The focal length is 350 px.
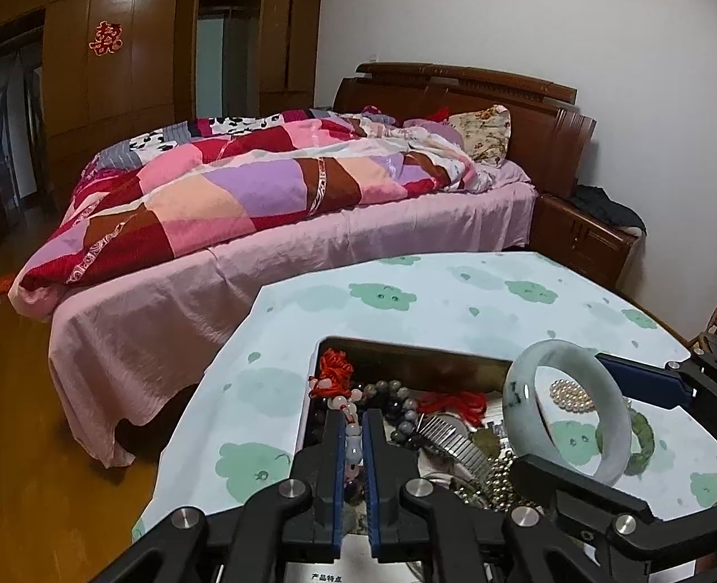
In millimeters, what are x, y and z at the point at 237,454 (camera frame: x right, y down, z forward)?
(-73, 97, 183)

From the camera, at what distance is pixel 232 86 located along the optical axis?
2.955 meters

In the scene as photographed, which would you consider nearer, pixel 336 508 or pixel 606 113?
pixel 336 508

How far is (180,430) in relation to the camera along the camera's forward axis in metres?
0.220

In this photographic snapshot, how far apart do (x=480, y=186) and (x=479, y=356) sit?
1.258 meters

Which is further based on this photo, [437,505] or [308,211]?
[308,211]

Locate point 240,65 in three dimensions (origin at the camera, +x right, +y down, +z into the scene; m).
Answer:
(-1.121, -2.267, 2.739)

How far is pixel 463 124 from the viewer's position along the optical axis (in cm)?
165.0

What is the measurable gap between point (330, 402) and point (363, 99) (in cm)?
272.2

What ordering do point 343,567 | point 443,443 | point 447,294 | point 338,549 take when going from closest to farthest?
point 338,549 → point 343,567 → point 443,443 → point 447,294

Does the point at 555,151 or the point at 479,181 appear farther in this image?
the point at 555,151

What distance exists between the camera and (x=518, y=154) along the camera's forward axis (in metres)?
1.587

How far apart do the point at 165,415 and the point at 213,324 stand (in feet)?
1.172

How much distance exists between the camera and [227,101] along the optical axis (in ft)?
10.325

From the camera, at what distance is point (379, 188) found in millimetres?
1033

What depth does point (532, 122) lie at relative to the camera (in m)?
1.486

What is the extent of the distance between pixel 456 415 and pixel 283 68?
3495 millimetres

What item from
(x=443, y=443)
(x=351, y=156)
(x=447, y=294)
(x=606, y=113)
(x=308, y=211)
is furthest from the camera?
(x=606, y=113)

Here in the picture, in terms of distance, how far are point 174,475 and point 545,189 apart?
183.3cm

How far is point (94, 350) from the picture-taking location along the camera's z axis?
54.9 cm

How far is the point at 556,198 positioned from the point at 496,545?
1780 millimetres

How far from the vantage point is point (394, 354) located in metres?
0.225

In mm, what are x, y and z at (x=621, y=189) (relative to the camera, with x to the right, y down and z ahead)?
(1386, -588, 1378)
